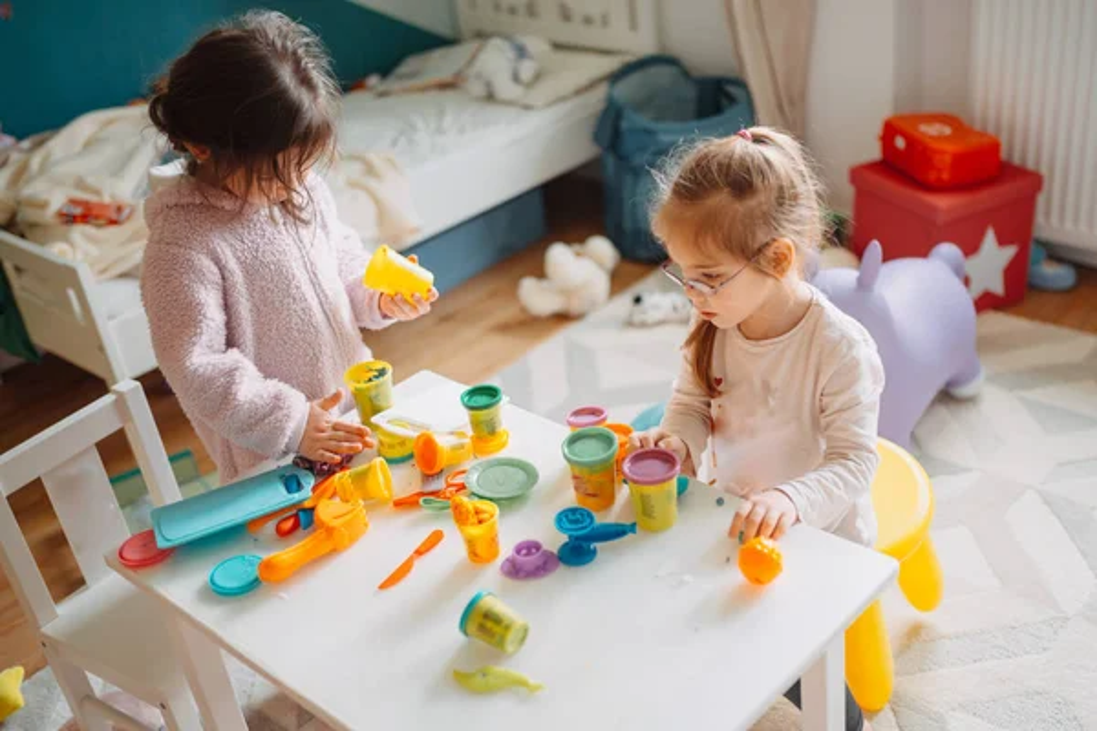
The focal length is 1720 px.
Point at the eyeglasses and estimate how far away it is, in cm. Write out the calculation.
Location: (702, 286)
Edge pixels: (666, 275), (765, 249)
Size in pixels = √((765 - 666)² + (275 - 249)²) = 102 px
Real size ≈ 14.2 cm
Distance from the camera = focal length · real size / size in pixels = 1720 · 14.2 / 102 = 239.5 cm
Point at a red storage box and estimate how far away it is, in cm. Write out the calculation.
Location: (953, 222)
Edge pixels: (854, 198), (1030, 245)
Size in pixels = √((1030 - 854)² + (245 - 198)²) = 182 px
Real size ≈ 36.8 cm
Distance from the camera = focal length · real size / size in pixels = 1720 · 36.8 / 182 = 347.8 cm
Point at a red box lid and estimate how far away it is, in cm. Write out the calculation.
Location: (946, 198)
Edge pixels: (854, 187), (1037, 192)
Size in pixels = √((1037 - 854)² + (192 - 187)²) = 183 px
Real size ≈ 36.5 cm
Distance from the camera = focal length · real size / size in pixels = 1720 · 36.5 / 183 = 343.1 cm
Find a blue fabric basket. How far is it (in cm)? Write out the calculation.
Location: (653, 134)
Edge pixels: (607, 233), (688, 72)
Size in pixels = √((688 - 607)² + (233 - 72)²) = 180 px
Real size ≈ 41.0 cm
Distance from the camera = focal length · real size / size in pixels = 1720 · 41.0 / 180 = 391.8 cm
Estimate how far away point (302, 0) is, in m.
4.180
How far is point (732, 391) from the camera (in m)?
2.411
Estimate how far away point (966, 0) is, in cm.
352.0
